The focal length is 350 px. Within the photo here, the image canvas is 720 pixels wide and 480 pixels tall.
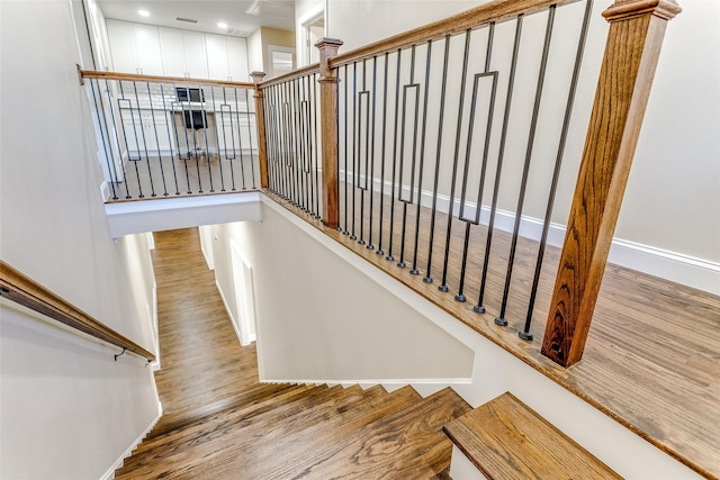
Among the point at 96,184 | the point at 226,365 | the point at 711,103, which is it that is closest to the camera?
the point at 711,103

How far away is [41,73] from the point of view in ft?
5.74

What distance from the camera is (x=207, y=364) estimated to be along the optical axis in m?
5.00

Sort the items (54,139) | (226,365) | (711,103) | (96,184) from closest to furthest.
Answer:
(711,103) < (54,139) < (96,184) < (226,365)

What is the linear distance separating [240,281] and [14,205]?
413 cm

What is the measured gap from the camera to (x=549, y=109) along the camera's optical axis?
75.9 inches

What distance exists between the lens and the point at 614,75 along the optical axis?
2.53 ft

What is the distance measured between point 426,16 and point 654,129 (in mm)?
1675

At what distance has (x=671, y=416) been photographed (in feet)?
2.72

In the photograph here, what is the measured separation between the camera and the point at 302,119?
2488 millimetres

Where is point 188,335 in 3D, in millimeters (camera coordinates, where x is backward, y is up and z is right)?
(-5609, -1530, -2746)

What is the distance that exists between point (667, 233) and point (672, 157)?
0.34 metres

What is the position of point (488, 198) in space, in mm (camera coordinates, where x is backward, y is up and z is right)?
(-2369, 281, 871)

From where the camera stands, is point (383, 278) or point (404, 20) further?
point (404, 20)

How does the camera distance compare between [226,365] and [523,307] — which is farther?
[226,365]

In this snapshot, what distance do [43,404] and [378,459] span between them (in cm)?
118

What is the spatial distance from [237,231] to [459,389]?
4154mm

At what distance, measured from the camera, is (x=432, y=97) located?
2.61m

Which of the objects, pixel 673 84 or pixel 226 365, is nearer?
pixel 673 84

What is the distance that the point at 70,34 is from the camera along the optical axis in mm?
2537

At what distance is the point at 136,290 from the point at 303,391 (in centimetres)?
238

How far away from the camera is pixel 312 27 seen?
4.67 m

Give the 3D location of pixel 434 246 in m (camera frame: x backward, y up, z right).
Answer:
(-1.91, -0.04, 0.41)
